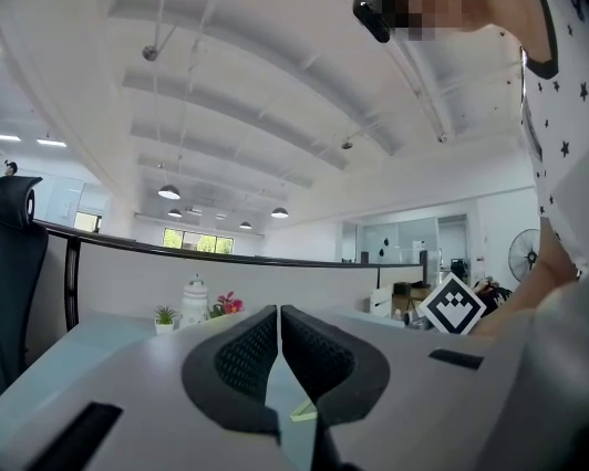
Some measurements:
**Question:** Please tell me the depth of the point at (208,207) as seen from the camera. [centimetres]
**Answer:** 531.8 centimetres

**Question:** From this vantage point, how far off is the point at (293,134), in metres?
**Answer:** 3.432 metres

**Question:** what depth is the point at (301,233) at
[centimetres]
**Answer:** 574.7 centimetres

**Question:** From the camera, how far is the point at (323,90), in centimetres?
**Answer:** 208.4 centimetres

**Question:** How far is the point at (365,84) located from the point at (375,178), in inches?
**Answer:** 94.8 inches

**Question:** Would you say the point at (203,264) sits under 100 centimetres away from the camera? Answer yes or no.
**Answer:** yes

